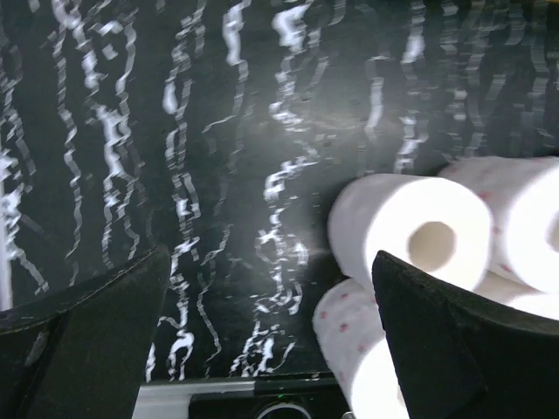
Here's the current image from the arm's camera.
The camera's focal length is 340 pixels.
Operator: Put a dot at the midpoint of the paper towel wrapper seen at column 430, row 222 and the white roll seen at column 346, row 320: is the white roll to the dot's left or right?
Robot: left
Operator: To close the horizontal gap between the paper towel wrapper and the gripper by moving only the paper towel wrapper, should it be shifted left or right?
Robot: left
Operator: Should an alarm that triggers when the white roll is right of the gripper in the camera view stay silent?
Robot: no
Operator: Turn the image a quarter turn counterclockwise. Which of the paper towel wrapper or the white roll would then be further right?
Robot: the white roll
